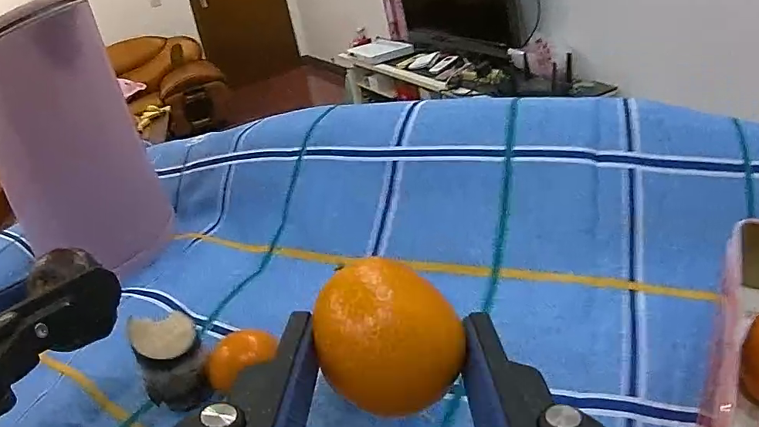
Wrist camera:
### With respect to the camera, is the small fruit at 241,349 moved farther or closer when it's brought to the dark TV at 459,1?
farther

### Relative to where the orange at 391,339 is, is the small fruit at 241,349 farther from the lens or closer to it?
farther

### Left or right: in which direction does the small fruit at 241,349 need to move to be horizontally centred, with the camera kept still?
right

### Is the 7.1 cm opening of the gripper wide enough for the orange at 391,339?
Yes.

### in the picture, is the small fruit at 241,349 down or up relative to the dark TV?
down

